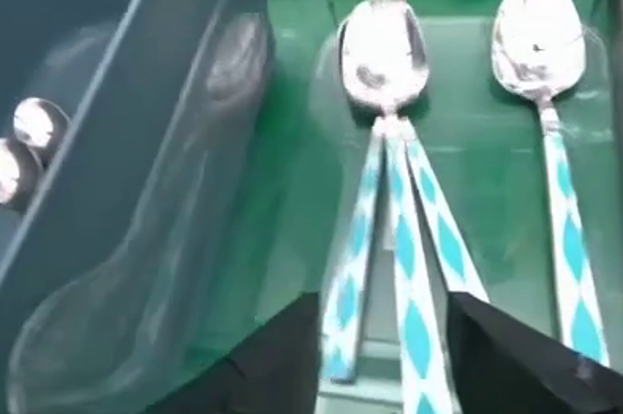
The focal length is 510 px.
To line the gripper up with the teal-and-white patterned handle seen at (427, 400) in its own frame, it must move 6.3 centimetres down.
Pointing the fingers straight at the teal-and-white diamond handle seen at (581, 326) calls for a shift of 7.5 centimetres to the right and 3.9 centimetres down.
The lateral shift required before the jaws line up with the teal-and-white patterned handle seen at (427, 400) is 2.1 centimetres to the right.
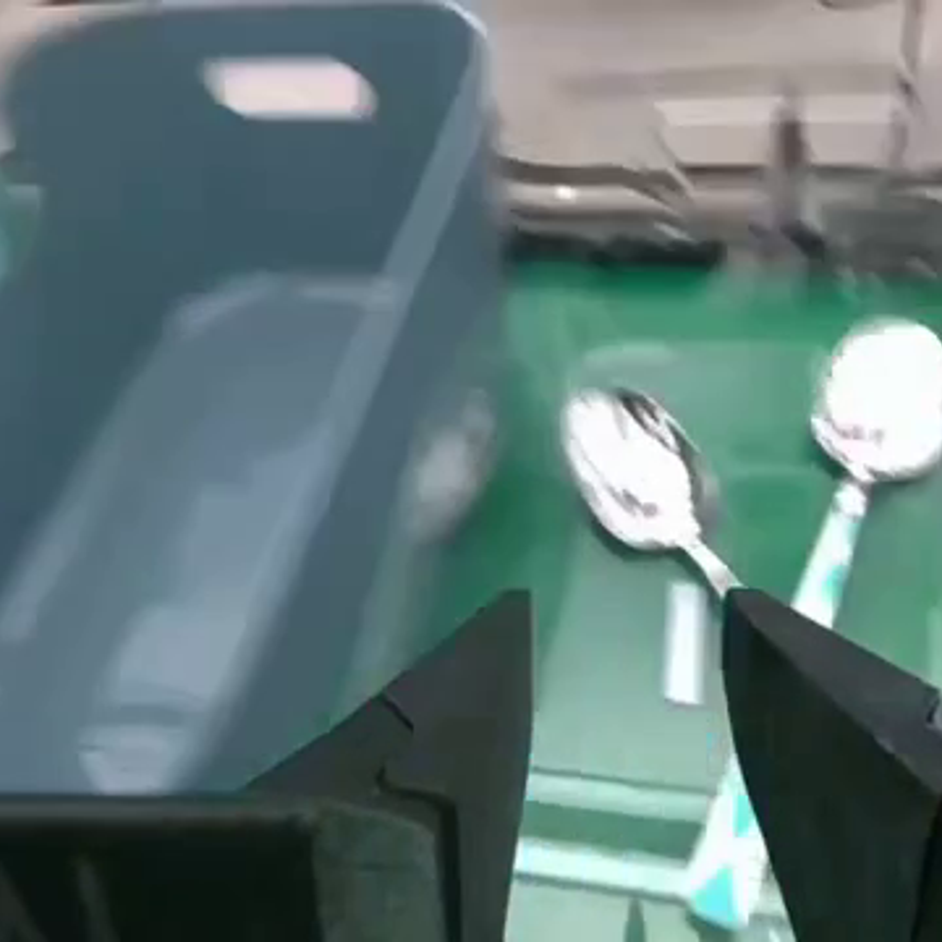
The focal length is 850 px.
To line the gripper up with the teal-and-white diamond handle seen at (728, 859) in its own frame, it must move 11.1 centimetres down.
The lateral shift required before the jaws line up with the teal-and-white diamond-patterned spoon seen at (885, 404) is 10.1 centimetres to the right.
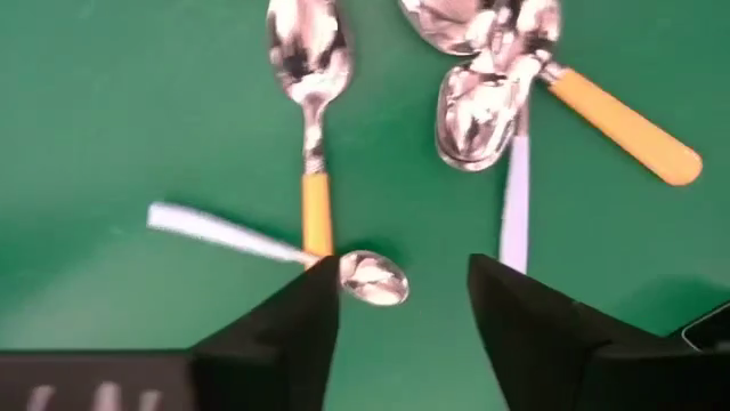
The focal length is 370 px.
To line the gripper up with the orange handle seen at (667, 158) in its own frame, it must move 1.5 centimetres up.
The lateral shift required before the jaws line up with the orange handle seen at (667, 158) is 14.5 centimetres to the right.
